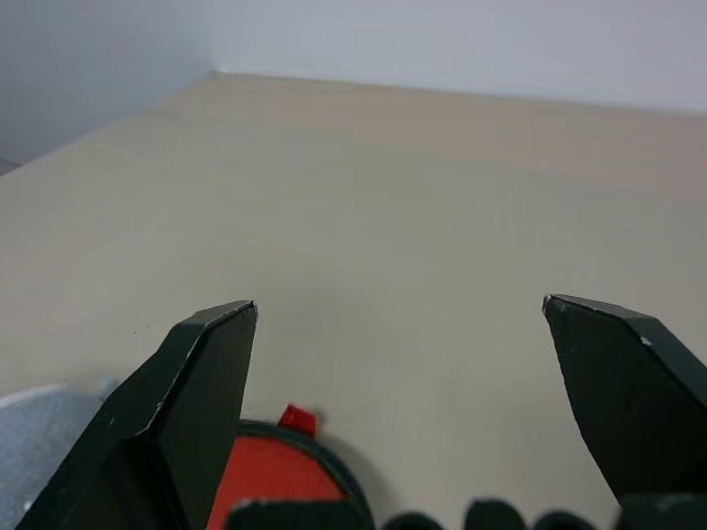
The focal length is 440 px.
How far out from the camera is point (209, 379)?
0.240 feet

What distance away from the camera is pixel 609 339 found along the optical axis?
0.256ft

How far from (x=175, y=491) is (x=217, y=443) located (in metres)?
0.01

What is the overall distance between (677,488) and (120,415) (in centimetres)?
7.9

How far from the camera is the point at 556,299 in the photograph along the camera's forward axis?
0.323 feet

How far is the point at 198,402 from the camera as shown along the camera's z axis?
69mm

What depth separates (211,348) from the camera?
74 mm

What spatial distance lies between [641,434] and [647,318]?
0.80 inches

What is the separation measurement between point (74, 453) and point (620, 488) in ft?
0.28

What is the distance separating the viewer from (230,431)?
0.08 m

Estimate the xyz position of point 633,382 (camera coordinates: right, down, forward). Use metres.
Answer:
(0.047, 0.019, 0.071)

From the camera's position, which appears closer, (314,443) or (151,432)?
(151,432)

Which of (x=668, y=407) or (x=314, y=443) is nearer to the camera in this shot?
(x=668, y=407)

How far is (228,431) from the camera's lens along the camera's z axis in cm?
8.2

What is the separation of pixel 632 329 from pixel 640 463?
0.02 metres

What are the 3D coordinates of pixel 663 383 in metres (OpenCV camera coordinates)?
(0.047, 0.018, 0.064)

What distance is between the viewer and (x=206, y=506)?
7.0cm

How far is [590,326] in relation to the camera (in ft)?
0.28

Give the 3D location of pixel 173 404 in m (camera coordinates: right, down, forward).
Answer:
(-0.025, 0.020, 0.062)

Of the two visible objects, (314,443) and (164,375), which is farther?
(314,443)

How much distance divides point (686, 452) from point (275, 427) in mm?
202
